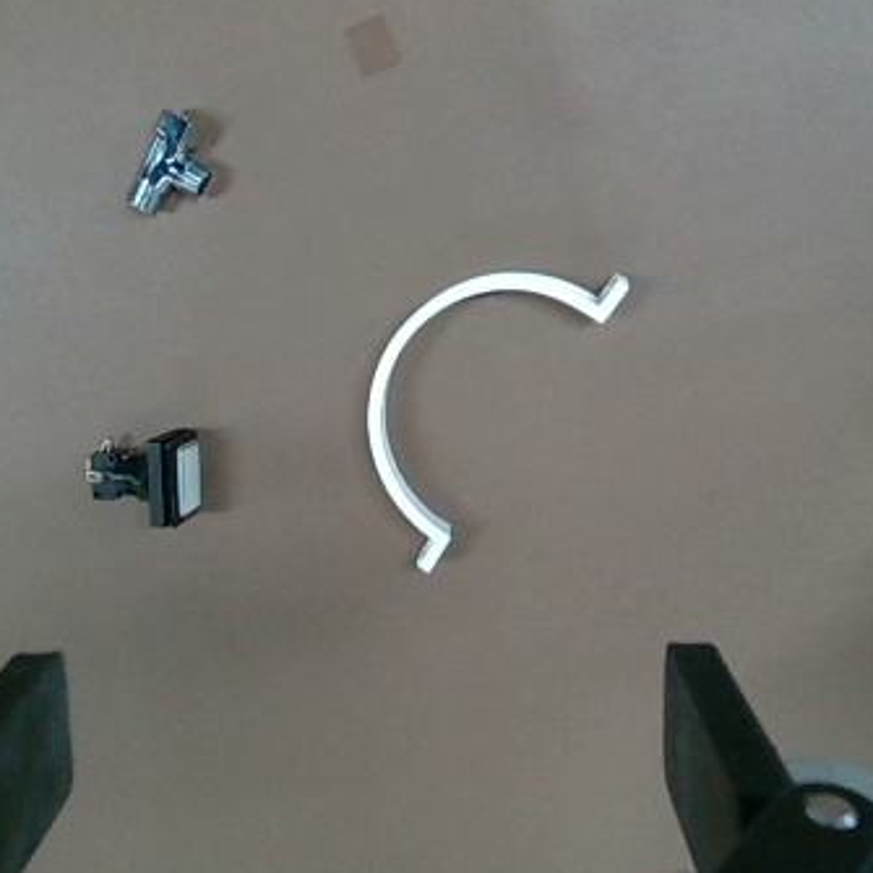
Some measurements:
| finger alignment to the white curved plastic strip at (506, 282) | 5.0 centimeters to the right, 2.9 centimeters up |
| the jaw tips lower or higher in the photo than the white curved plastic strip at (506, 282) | lower |
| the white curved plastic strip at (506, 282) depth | 56.9 centimeters |
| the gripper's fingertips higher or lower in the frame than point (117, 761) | higher |
